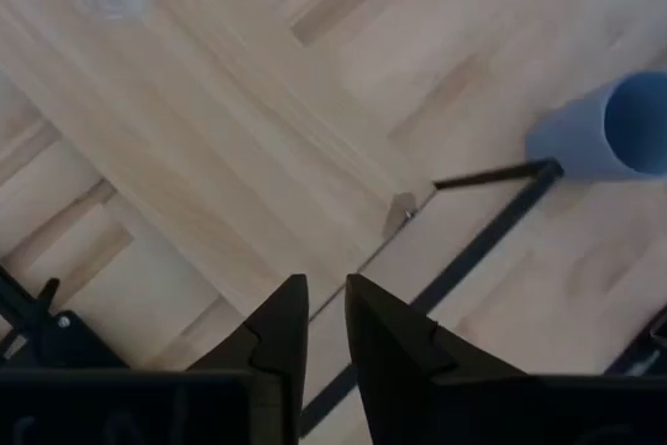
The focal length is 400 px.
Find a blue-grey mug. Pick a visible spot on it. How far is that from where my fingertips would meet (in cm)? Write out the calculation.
Where the fingertips would meet: pixel (327, 296), depth ≈ 11.0 cm
Blue-grey mug: pixel (593, 124), depth ≈ 32.1 cm
Ahead = object depth − fingertip depth = 32.1 − 11.0 = 21.1 cm
Right of the fingertips ≈ 23.6 cm
Down from the fingertips ≈ -10.2 cm
Distance = √(ahead² + right² + down²) = √(21.1² + 23.6² + (-10.2)²) = 33.3 cm
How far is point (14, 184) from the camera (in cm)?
35.8
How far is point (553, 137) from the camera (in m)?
0.370
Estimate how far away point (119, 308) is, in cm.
36.8
